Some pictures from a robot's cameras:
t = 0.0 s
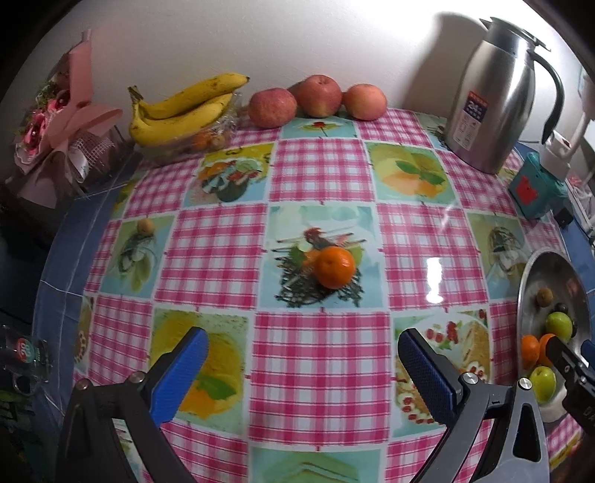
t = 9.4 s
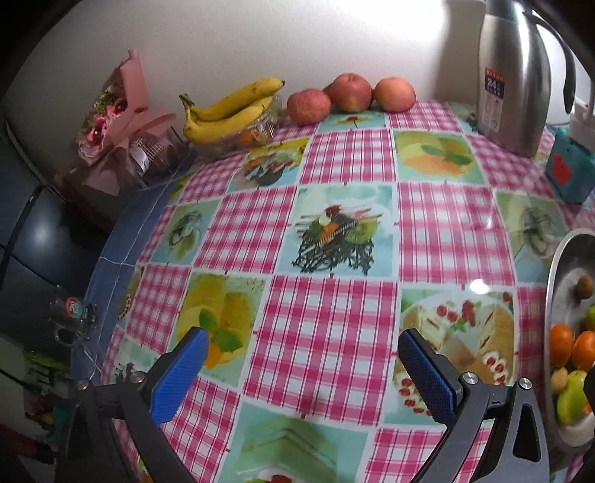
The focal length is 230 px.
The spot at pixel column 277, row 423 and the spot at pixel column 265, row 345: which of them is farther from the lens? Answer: The spot at pixel column 265, row 345.
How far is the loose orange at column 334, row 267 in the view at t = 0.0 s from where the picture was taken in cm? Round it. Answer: About 19 cm.
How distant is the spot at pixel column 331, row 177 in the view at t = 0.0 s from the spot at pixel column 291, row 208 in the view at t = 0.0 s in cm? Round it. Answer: About 7 cm.
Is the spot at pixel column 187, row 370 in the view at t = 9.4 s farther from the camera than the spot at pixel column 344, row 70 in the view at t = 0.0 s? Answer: No.
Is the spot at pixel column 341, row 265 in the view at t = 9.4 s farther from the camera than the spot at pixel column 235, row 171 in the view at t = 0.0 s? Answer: No.
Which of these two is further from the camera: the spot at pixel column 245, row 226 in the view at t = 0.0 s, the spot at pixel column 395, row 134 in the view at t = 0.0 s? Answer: The spot at pixel column 395, row 134 in the view at t = 0.0 s.
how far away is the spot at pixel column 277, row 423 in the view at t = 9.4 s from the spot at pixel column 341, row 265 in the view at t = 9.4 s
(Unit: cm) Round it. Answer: About 16 cm.
